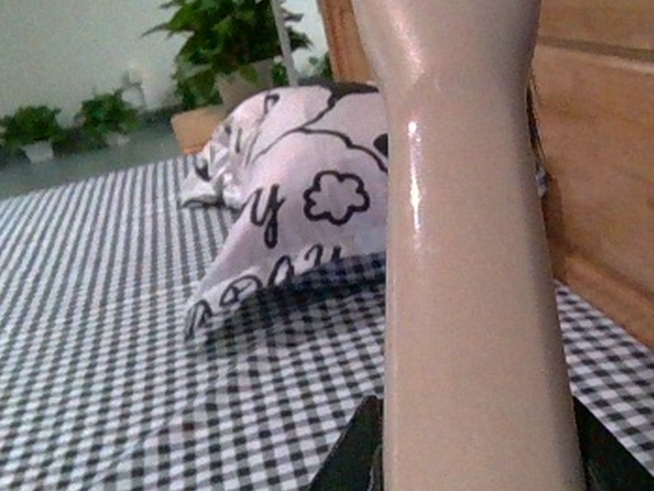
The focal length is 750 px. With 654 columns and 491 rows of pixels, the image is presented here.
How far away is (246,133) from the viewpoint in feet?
3.534

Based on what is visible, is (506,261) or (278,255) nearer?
(506,261)

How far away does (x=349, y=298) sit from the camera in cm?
86.9

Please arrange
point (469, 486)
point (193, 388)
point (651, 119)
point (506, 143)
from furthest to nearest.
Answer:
point (193, 388) > point (651, 119) > point (506, 143) > point (469, 486)

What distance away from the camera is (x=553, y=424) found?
81 mm

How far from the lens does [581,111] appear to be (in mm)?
664

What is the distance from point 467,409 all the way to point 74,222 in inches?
54.20

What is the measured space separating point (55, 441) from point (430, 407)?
697 millimetres

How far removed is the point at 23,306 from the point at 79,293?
76 millimetres

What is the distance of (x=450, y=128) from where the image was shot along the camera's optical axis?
0.352 ft

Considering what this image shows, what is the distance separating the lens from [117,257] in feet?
3.810

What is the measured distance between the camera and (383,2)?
0.121 meters

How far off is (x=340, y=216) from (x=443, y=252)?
713 millimetres

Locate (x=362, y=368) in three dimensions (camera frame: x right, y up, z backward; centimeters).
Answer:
(3.6, -11.9, -72.0)

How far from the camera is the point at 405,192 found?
105 millimetres

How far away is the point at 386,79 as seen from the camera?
120mm

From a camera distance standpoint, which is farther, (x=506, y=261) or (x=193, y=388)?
(x=193, y=388)

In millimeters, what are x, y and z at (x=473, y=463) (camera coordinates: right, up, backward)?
(16, -24, -79)

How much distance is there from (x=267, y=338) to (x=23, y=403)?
0.254 metres

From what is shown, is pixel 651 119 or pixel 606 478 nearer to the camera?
pixel 606 478

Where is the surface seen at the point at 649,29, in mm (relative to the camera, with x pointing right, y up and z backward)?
(241, 163, -538)

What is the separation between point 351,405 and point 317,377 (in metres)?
0.065

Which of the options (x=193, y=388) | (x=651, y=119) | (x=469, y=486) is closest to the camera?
(x=469, y=486)
